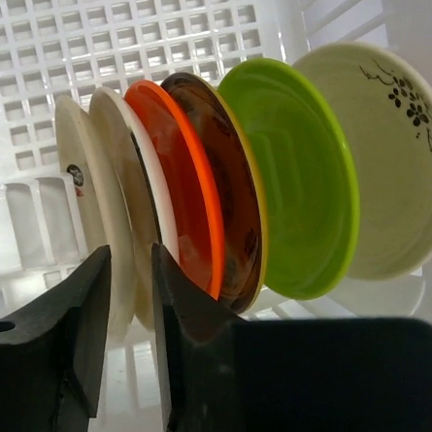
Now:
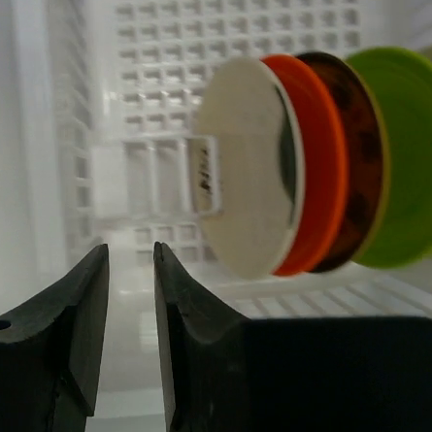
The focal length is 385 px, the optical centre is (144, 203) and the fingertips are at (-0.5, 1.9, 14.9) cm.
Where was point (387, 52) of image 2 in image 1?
[259, 65]
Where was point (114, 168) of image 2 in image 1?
out of view
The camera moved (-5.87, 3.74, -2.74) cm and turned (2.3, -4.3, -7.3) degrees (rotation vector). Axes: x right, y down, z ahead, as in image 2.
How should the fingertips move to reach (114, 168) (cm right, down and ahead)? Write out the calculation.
Same point in image 1: out of view, so can't triangulate
Estimated depth ≈ 29.8 cm
Right of the camera = (x - centre x) · depth / focal length = (114 - 144) · 29.8 / 385 = -2.3 cm
Down from the camera = (y - centre y) · depth / focal length = (168 - 203) · 29.8 / 385 = -2.7 cm
Offset = (right, down, depth) - fingertips = (-2.3, -2.7, 29.8) - (-0.5, 1.9, 14.9) = (-1.8, -4.6, 14.9) cm
Would the fingertips close on that exact spot? no
